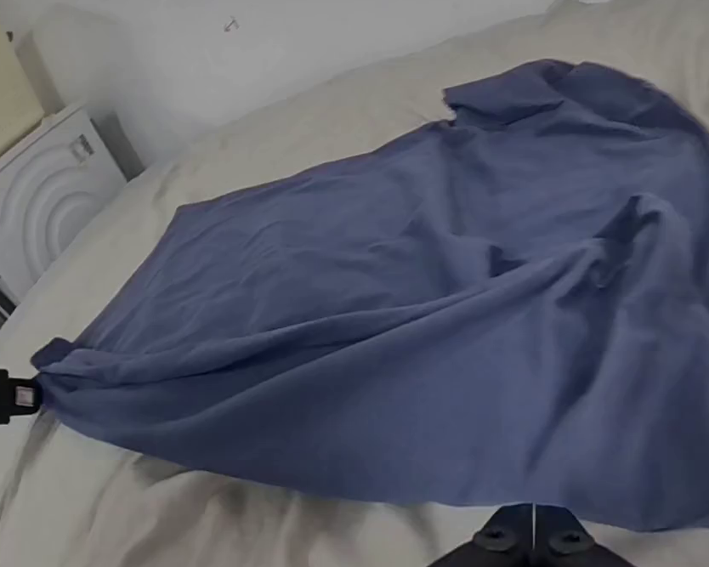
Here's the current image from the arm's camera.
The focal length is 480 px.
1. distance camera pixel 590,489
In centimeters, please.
14.1 cm
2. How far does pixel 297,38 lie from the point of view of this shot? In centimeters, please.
118.1 cm
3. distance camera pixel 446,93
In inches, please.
16.3 in
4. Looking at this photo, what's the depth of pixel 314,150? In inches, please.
24.2 in
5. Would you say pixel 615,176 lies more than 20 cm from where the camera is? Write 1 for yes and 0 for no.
1
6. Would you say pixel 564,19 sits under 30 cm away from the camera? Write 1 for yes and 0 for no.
0
